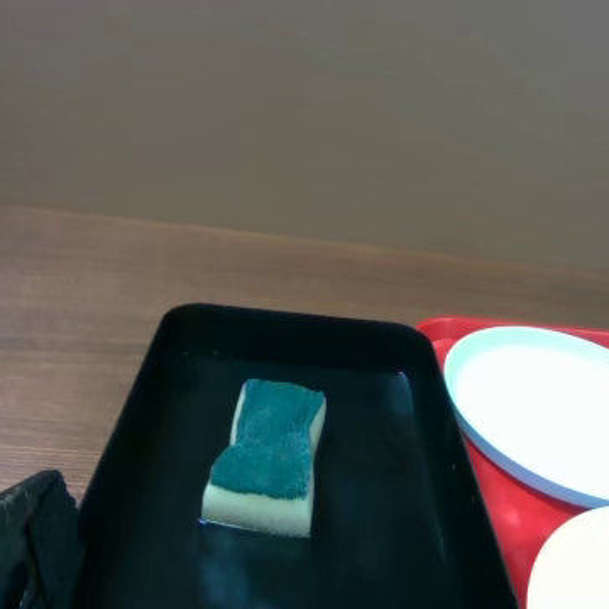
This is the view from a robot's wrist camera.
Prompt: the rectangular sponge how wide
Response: About 46 mm across.

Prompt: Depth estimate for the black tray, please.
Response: 283 mm, roughly.

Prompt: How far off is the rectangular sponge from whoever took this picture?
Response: Looks like 269 mm.

